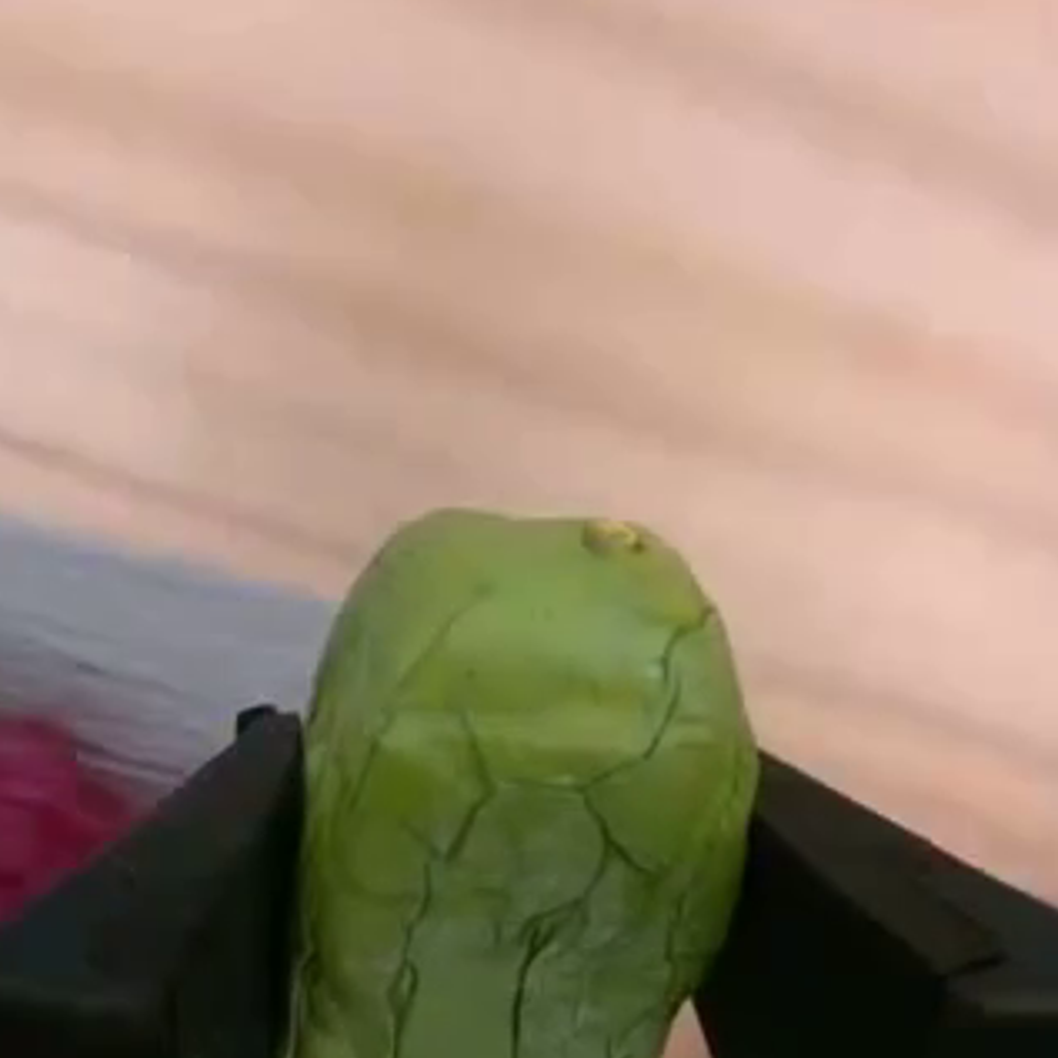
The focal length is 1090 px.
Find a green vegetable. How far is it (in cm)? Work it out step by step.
Location: (535, 759)
Edges: (309, 829), (738, 866)
Apparent size = sqrt((738 - 309)^2 + (866 - 829)^2) = 431 px
Physical size ≈ 3.3 cm
Depth = focal length * physical size / apparent size = 1090 * 3.3 / 431 = 8.3 cm
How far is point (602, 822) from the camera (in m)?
0.078
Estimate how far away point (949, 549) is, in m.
0.200
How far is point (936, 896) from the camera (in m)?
0.067
